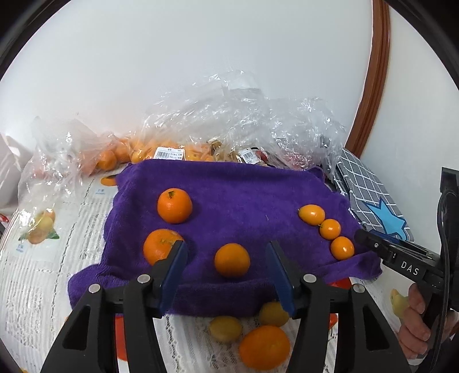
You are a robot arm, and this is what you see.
Operator: If someone viewed this photo upside down, would the orange at pixel column 174, row 201 look higher than the yellow-green fruit at pixel column 225, row 329 to them?
1. yes 2. no
Robot: 2
Operator: Lowering the maximum range of a depth filter until one of the yellow-green fruit at pixel column 225, row 329 or the orange at pixel column 174, row 201 is dropped, which goes first?
1. the yellow-green fruit 2. the orange
Robot: 2
